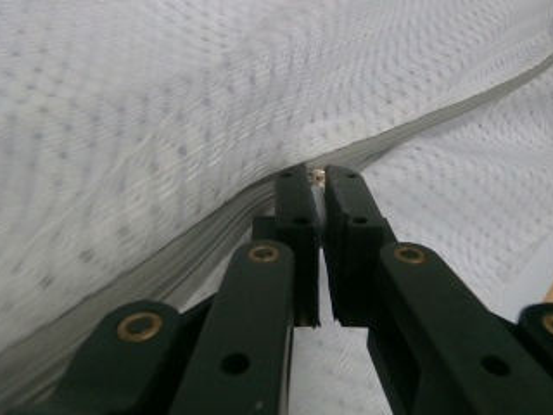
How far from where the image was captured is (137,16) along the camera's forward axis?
12.8 cm

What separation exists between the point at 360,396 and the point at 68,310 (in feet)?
0.312

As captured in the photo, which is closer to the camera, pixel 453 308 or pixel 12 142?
pixel 453 308

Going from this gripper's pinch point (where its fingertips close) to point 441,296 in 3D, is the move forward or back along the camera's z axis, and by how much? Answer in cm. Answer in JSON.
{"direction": "back", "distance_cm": 4.9}

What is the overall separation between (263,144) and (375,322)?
0.077m

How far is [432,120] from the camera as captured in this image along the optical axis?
0.169 meters

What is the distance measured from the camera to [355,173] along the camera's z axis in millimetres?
107

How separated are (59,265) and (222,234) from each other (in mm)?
39

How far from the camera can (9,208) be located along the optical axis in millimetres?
95

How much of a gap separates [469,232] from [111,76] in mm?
157

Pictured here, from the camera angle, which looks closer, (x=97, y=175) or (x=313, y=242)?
(x=313, y=242)

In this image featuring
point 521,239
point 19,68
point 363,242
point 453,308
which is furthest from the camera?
point 521,239

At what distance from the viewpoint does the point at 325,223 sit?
102 mm

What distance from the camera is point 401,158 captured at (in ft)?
0.509

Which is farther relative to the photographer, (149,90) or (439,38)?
(439,38)

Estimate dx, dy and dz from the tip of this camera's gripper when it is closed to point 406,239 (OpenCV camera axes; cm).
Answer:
(3.9, 1.1, 3.8)

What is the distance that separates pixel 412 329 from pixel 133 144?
93mm

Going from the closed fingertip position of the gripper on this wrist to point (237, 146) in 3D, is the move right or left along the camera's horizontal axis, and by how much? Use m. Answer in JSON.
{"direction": "left", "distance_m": 0.027}

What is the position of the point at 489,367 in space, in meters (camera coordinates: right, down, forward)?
(0.030, 0.022, 0.051)

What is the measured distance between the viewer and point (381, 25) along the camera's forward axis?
0.584 feet

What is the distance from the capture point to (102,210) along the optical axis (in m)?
0.105

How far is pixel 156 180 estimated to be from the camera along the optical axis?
4.48 inches

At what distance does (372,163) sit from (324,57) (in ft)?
0.164

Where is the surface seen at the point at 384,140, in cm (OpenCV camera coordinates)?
(4.6, -2.8, 15.6)

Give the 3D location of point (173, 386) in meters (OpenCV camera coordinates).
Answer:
(-0.015, 0.027, 0.057)

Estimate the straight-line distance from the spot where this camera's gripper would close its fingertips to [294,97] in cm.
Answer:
5.8

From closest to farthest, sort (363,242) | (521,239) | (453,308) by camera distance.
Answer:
1. (453,308)
2. (363,242)
3. (521,239)
